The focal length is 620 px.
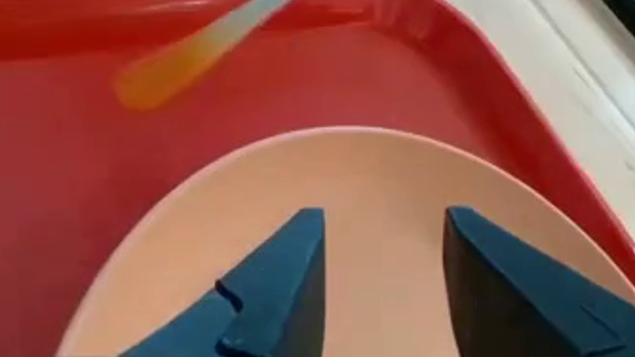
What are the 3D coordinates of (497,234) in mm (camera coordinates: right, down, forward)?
(27, 8, 92)

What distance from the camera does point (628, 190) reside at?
376 millimetres

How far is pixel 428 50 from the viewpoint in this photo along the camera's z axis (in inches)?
13.94

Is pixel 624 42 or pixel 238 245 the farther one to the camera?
pixel 624 42

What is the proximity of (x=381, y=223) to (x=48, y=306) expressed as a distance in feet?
0.436

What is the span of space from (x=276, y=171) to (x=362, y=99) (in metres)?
0.091

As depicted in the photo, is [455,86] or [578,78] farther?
[578,78]

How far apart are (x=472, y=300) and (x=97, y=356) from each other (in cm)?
12.8

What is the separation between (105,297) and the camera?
0.607 ft

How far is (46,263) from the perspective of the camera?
21.2 cm

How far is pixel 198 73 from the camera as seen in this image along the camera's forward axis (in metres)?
0.279

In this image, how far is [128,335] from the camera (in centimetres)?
19.0

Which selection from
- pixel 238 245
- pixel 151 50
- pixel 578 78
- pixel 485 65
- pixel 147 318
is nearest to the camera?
pixel 147 318

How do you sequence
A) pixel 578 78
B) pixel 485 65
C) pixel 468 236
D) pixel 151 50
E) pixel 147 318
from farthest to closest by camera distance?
1. pixel 578 78
2. pixel 485 65
3. pixel 151 50
4. pixel 147 318
5. pixel 468 236

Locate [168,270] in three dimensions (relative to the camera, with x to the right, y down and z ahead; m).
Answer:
(-0.049, 0.030, 0.207)

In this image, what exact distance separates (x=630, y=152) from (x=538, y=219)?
16.8 cm

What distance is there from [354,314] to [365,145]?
68 millimetres

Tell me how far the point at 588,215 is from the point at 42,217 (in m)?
0.254

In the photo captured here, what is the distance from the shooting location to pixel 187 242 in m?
0.214

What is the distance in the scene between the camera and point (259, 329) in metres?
0.065

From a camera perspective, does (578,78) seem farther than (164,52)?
Yes

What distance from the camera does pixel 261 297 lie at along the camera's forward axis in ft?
0.235

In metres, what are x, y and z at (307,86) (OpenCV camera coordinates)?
(-0.005, -0.046, 0.303)
